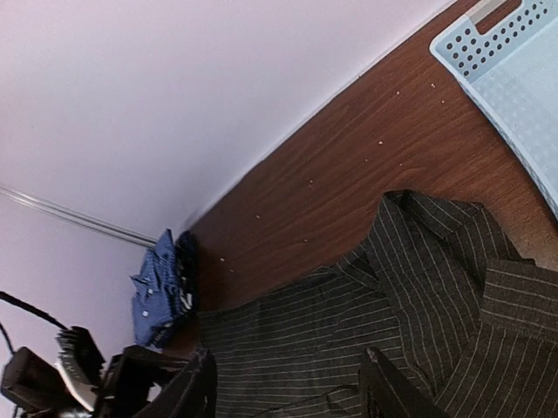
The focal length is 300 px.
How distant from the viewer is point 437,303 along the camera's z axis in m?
0.242

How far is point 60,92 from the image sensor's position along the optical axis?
0.468m

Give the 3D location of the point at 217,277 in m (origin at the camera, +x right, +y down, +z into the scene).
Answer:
(-0.143, 0.153, 0.622)

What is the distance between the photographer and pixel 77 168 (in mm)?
652

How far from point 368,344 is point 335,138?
1.054 ft

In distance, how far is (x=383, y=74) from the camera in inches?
17.03

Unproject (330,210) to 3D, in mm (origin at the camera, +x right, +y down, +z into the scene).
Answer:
(69, 5, 427)

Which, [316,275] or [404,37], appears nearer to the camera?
[316,275]

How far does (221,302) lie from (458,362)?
1.540 feet

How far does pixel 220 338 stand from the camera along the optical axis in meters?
0.522

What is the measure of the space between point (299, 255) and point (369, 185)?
0.492ft

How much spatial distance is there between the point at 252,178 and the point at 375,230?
0.384 meters

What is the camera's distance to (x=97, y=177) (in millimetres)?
689

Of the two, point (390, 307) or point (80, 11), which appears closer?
point (390, 307)

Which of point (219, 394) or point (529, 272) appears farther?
point (219, 394)

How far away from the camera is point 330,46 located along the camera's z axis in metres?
0.459

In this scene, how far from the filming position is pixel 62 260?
0.722 metres

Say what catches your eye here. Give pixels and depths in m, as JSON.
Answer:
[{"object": "black shirt", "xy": [418, 313], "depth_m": 0.258}, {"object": "blue shirt", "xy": [159, 292], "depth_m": 0.685}]
